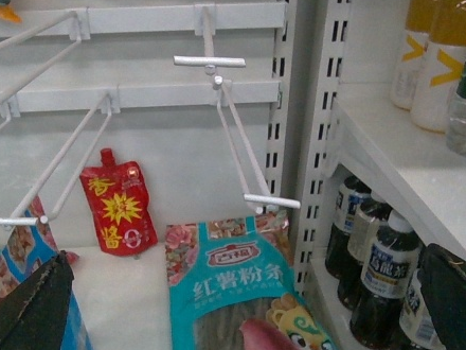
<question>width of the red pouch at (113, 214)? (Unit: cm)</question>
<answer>9.2</answer>
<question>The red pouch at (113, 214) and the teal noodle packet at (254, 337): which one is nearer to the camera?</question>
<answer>teal noodle packet</answer>
